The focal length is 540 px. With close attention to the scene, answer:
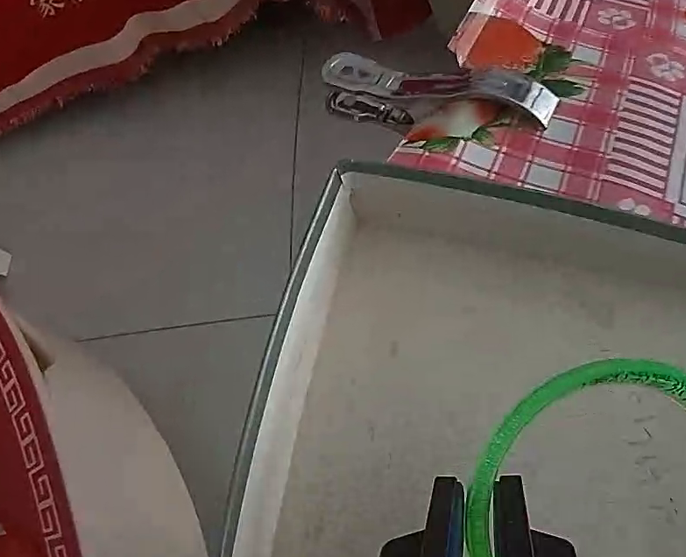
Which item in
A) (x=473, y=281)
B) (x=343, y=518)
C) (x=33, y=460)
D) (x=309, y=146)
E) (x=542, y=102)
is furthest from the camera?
(x=309, y=146)

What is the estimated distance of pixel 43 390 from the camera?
0.441 meters

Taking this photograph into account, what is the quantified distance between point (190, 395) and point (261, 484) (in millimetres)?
671

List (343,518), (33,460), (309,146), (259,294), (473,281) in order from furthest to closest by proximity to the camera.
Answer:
(309,146)
(259,294)
(33,460)
(473,281)
(343,518)

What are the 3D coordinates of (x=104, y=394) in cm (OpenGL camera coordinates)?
(-28.9, -12.3, -58.8)

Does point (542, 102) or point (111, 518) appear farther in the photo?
point (111, 518)

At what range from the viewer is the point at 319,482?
16.0 centimetres

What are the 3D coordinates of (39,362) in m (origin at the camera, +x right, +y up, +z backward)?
(-0.311, -0.069, -0.479)

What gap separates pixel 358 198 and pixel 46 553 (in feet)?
1.356

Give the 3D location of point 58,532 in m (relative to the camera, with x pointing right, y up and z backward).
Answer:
(-0.255, -0.195, -0.377)

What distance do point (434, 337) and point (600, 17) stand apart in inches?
7.46

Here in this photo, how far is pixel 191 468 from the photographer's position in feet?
2.384

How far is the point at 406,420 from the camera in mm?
162

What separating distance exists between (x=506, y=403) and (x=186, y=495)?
571 mm

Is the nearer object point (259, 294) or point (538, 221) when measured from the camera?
point (538, 221)

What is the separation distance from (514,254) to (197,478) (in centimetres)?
67.5

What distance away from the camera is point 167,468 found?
0.610 m

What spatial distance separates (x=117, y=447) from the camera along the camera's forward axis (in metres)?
0.523

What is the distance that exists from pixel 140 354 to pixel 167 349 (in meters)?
0.051

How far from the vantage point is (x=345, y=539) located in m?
0.151

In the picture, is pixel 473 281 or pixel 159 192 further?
pixel 159 192

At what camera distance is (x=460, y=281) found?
0.176m

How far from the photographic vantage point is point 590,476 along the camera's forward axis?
141 millimetres
